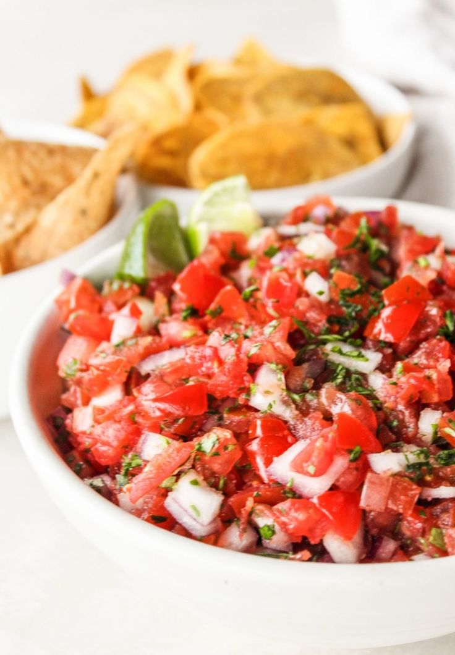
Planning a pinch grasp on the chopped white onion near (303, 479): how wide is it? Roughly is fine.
2 centimetres

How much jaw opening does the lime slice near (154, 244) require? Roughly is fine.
2 centimetres

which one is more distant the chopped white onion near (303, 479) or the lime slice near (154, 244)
The lime slice

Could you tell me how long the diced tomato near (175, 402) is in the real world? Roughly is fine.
2 centimetres

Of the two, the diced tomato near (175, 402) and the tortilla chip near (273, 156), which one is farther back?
The tortilla chip

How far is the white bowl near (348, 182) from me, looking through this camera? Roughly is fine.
49 centimetres

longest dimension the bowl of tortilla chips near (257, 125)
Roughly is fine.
15 centimetres

